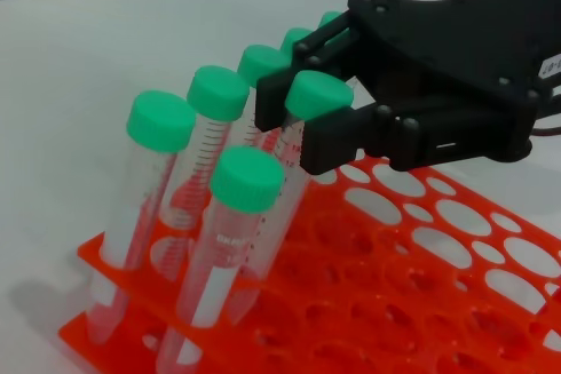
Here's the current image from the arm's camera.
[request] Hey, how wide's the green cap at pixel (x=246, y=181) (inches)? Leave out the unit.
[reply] 0.8
